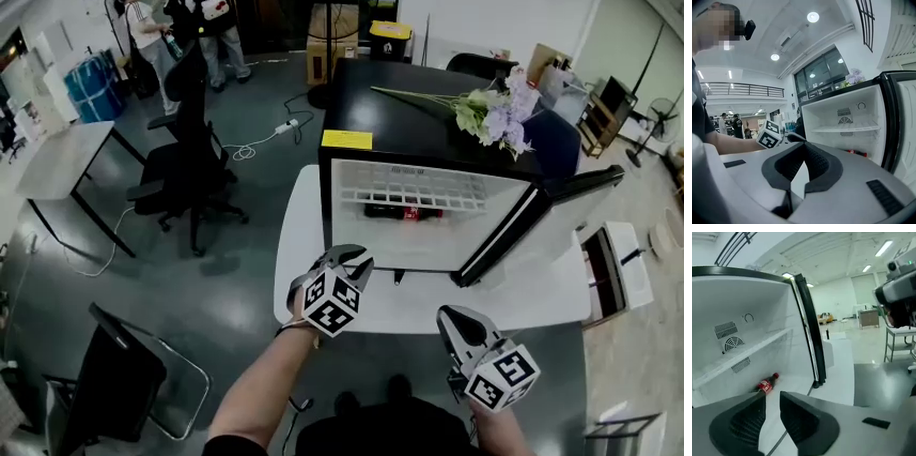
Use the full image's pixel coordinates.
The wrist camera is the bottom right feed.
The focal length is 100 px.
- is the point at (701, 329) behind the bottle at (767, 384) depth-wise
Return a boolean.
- False
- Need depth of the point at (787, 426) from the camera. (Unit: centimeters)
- 8.7 centimeters
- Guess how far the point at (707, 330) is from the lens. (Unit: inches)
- 7.9 inches
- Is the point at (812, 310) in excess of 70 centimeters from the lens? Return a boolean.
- False
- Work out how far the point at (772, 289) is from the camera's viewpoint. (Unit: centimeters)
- 26.8 centimeters
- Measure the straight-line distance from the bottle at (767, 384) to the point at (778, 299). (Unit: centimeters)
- 36.8 centimeters
